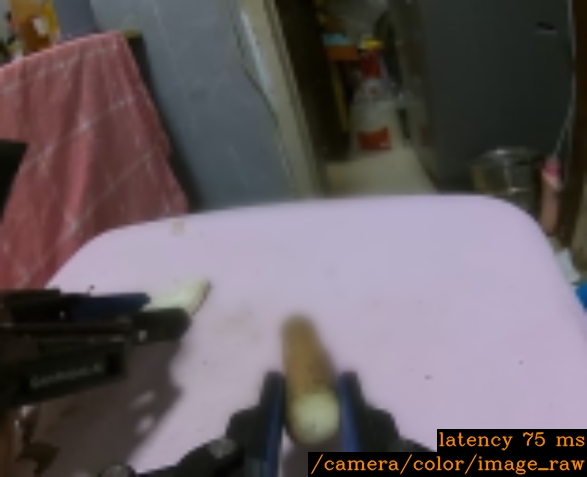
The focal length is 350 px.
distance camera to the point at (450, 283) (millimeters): 174
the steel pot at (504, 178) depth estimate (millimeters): 790
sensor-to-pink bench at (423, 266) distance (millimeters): 191
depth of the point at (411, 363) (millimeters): 141
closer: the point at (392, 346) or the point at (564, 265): point at (392, 346)
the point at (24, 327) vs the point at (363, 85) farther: point at (363, 85)
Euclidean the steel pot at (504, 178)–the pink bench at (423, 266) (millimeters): 790
